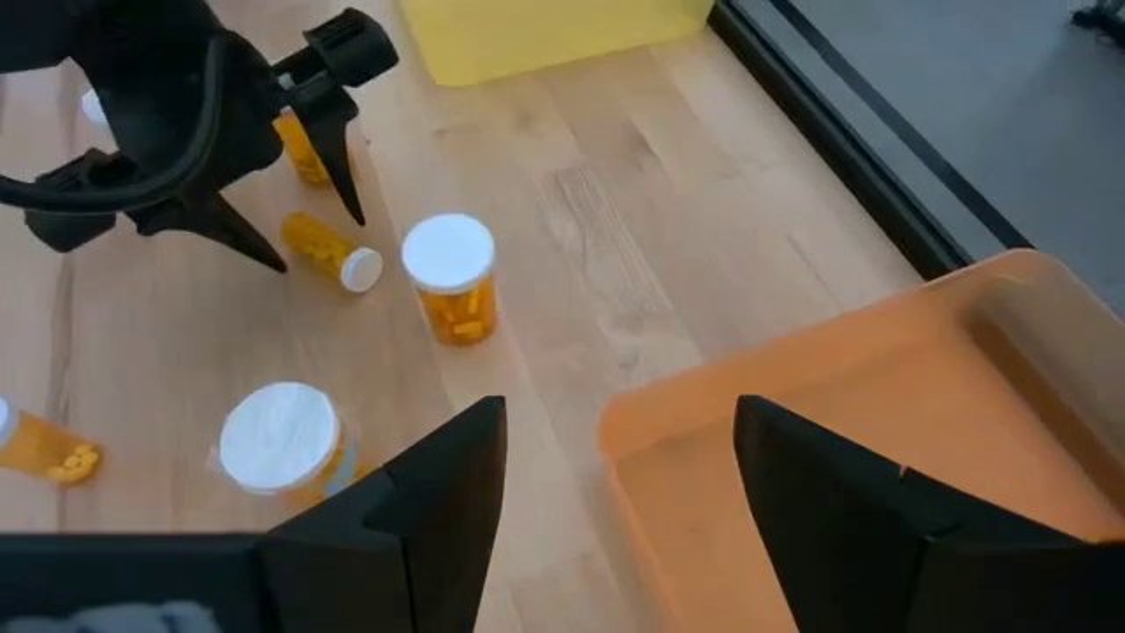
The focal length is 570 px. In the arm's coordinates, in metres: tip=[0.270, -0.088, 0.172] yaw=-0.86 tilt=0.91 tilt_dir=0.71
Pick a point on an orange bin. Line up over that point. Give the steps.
Orange bin: pixel (962, 377)
Where the gripper would land: (582, 565)
Error right in the image ≈ 0.215 m
Error up in the image ≈ 0.099 m
Image right, in the arm's axes = (cos(yaw), sin(yaw)) = (cos(-0.86), sin(-0.86)) = (0.652, -0.758)
Image up, in the arm's axes = (-sin(yaw), cos(yaw)) = (0.758, 0.652)
Move = error right * image right + error up * image up = 0.215 * (0.652, -0.758) + 0.099 * (0.758, 0.652) = (0.215, -0.098) m
Goal = tip + move = (0.270, -0.088) + (0.215, -0.098) = (0.485, -0.186) m
Distance to move = sqrt(0.215^2 + (-0.098)^2) = 0.236 m
Lined up before the move (within 0.02 m)? 0.236 >= 0.02, so no
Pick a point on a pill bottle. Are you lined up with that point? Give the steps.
Pill bottle: pixel (447, 247)
Where the gripper would land: (582, 565)
Error right in the image ≈ -0.066 m
Error up in the image ≈ 0.132 m
Image right, in the arm's axes = (cos(yaw), sin(yaw)) = (cos(-0.86), sin(-0.86)) = (0.652, -0.758)
Image up, in the arm's axes = (-sin(yaw), cos(yaw)) = (0.758, 0.652)
Move = error right * image right + error up * image up = -0.066 * (0.652, -0.758) + 0.132 * (0.758, 0.652) = (0.057, 0.136) m
Goal = tip + move = (0.270, -0.088) + (0.057, 0.136) = (0.327, 0.048) m
Distance to move = sqrt(0.057^2 + 0.136^2) = 0.147 m
Lined up (within 0.02 m)? 0.147 >= 0.02, so no
